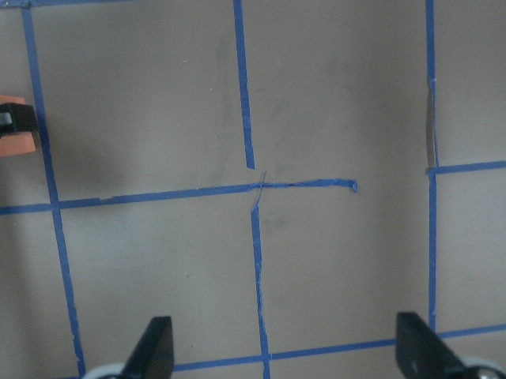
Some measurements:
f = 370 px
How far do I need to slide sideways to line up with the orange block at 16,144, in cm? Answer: 26.8 to the left
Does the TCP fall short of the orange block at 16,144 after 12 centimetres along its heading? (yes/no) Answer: yes
